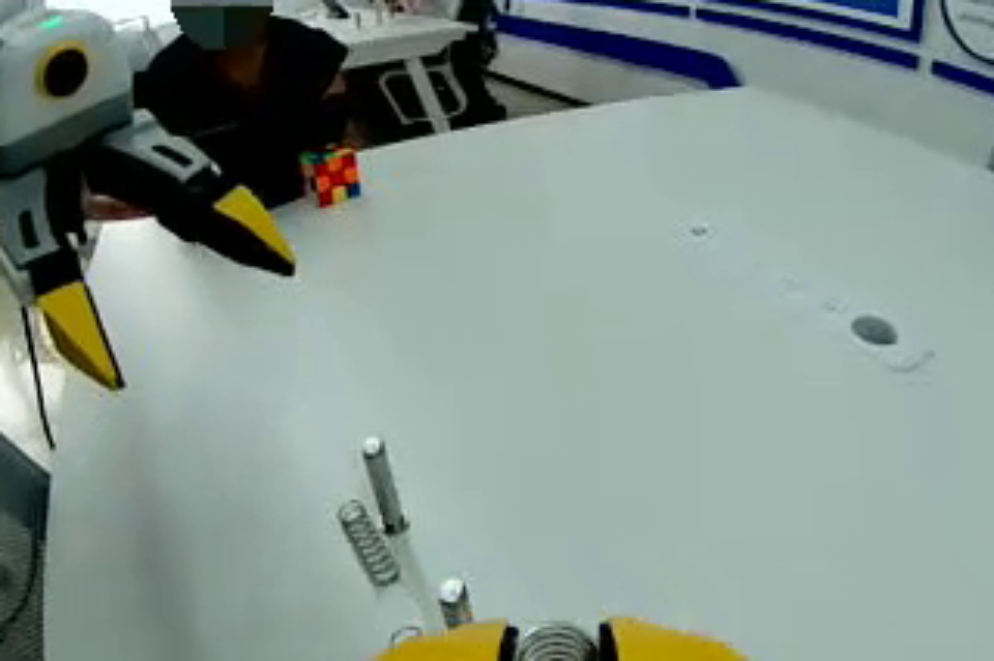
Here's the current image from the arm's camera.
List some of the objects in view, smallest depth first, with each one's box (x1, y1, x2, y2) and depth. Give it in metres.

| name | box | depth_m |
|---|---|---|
| silver metal pin | [360, 438, 407, 534] | 0.297 |
| colorful puzzle cube | [301, 146, 360, 208] | 0.707 |
| white desk | [308, 9, 472, 133] | 2.125 |

